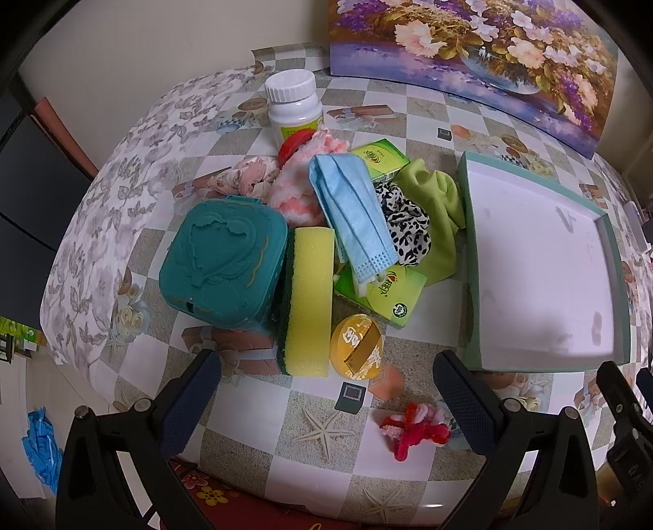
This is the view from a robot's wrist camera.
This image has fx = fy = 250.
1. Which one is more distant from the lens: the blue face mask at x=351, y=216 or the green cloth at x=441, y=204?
the green cloth
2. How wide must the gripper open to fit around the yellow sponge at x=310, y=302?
2.4cm
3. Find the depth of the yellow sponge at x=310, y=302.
14.5cm
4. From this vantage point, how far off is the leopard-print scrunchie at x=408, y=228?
18.7cm
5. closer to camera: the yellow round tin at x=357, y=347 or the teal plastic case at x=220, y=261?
the teal plastic case
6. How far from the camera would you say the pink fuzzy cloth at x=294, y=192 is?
20.0cm
